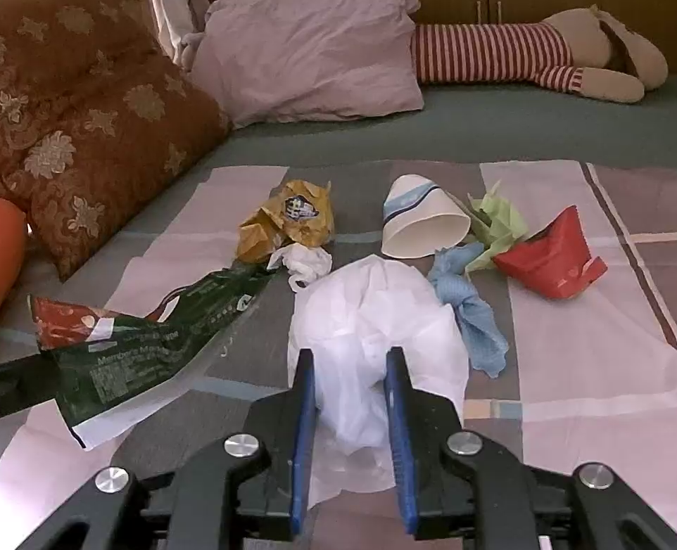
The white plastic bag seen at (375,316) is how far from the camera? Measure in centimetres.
13.8 cm.
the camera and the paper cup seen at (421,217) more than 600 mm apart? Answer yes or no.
No.
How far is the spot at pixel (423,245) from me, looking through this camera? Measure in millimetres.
416 mm.
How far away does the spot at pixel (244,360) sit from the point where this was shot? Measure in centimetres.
34.5 cm.
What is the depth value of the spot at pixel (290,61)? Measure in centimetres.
79.5 cm.
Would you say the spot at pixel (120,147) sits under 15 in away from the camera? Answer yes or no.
No.
